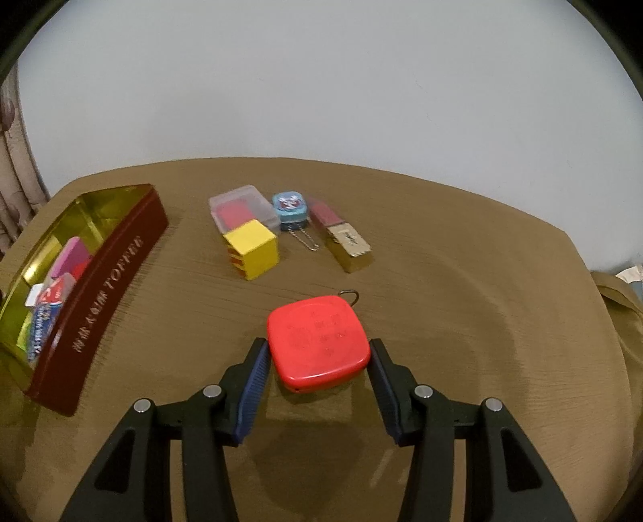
**Check which of the toffee tin seen at x=108, y=281 and the plain white wall seen at x=321, y=88 is farther from the camera. Tell me briefly.**
The plain white wall is the more distant one.

**What depth would a depth sensor at the camera report for the brown cloth-covered table seen at x=461, y=281? Tell me briefly.**
Depth: 0.207 m.

**What's the additional depth of the surface at x=295, y=210 compared with the surface at x=236, y=465? Tell me briefly.**
The surface at x=295, y=210 sits 0.118 m further back.

**Depth to the surface at x=195, y=166, please. Tell me briefly.**
0.352 m from the camera.

